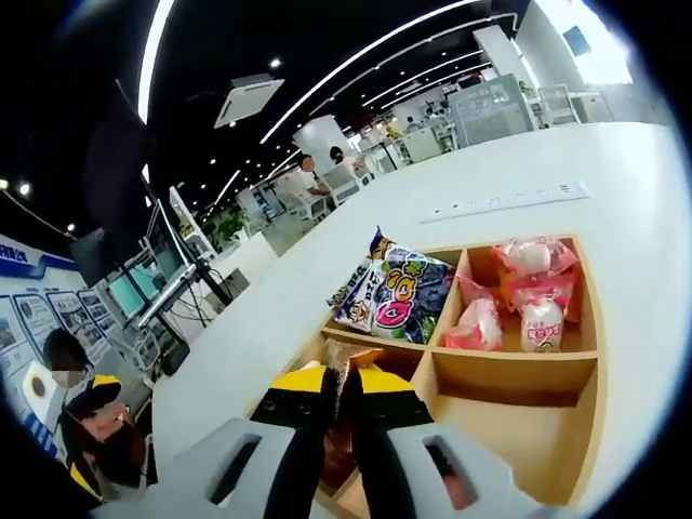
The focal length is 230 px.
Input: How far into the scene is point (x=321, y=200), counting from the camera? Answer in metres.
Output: Around 3.417 metres
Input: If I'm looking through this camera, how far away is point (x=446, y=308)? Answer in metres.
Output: Around 0.131 metres
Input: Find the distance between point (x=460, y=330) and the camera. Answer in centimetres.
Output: Around 11.7 centimetres
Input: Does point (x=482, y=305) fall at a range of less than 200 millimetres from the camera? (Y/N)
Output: Y
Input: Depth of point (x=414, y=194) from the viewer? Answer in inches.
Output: Around 20.6 inches
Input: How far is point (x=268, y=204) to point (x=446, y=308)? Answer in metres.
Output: Around 5.749 metres
